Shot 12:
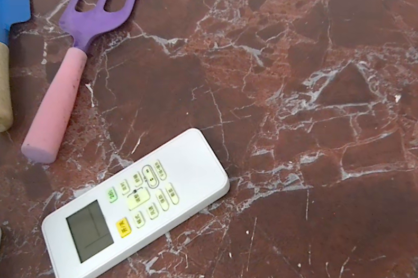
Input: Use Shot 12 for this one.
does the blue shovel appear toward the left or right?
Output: left
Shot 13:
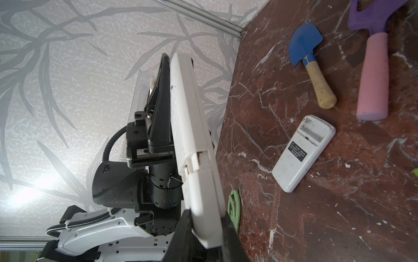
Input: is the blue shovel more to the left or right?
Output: right
